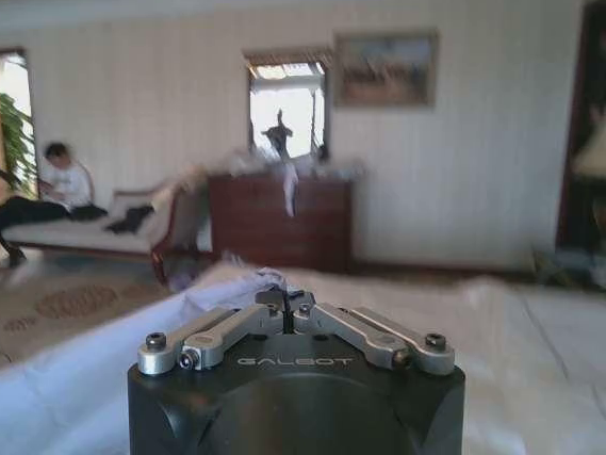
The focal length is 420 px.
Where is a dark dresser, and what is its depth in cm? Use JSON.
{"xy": [251, 226], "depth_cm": 341.8}
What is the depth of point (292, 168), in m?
3.237
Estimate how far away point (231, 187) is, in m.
3.419
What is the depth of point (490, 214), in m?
3.388
